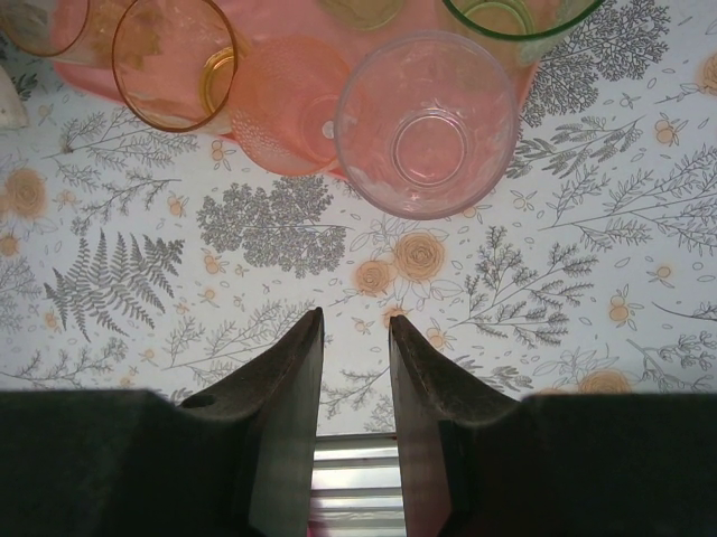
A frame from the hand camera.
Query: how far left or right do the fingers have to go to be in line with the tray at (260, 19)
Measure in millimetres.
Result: left by 77
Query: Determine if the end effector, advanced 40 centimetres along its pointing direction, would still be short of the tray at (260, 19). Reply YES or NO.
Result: NO.
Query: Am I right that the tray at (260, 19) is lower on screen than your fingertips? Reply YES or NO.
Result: NO.
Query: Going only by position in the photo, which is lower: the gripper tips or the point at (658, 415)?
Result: The point at (658, 415).
